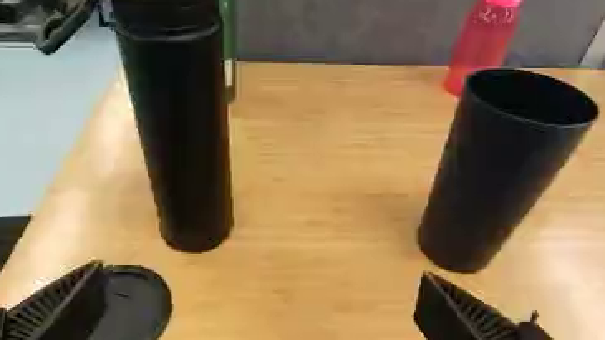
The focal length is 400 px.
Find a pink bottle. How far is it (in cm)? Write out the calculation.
Location: (489, 25)
Edge pixels: (462, 25), (507, 42)
Apparent size = √((507 − 462)² + (42 − 25)²) = 48 px
True size ≈ 6.6 cm
Depth = focal length × true size ÷ apparent size = 400 × 6.6 ÷ 48 = 55.0 cm
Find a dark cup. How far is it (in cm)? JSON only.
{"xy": [519, 125], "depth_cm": 25.9}
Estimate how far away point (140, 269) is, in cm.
35.5
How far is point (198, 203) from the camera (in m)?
0.34
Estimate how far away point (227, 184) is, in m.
0.35
